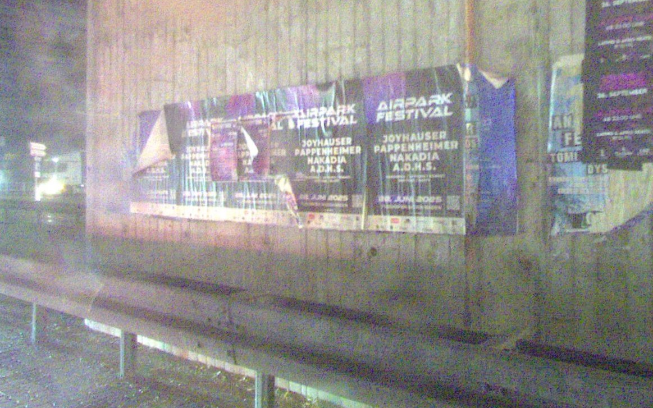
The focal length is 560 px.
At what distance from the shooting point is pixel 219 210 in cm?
388

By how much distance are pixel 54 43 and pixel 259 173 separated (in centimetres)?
1332

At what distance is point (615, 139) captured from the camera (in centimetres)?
236

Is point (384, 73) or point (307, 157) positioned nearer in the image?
point (384, 73)

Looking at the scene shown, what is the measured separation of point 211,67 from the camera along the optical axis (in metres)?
3.93

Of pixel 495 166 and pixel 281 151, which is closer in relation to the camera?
pixel 495 166

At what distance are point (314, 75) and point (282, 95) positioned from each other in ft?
0.81

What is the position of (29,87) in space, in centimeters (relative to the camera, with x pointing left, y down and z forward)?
(1120, -428, 2065)

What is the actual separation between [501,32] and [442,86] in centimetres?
37

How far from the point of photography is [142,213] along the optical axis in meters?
4.45

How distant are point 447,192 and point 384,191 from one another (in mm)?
364

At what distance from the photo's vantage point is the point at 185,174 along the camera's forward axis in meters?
4.17

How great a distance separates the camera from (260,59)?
3.63m

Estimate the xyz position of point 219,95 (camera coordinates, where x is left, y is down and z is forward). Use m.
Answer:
(0.75, -0.74, 3.85)

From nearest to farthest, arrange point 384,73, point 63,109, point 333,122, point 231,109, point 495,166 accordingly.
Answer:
point 495,166, point 384,73, point 333,122, point 231,109, point 63,109

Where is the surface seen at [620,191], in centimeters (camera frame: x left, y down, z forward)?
(-122, -5, 235)

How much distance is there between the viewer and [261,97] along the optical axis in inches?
144

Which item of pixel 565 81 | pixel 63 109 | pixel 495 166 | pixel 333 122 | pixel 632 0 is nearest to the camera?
pixel 632 0

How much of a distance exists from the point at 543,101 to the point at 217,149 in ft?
7.24

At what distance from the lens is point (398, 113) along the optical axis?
3.01 m

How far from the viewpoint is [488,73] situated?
276 cm

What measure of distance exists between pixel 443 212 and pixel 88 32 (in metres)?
3.78

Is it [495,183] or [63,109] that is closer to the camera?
[495,183]
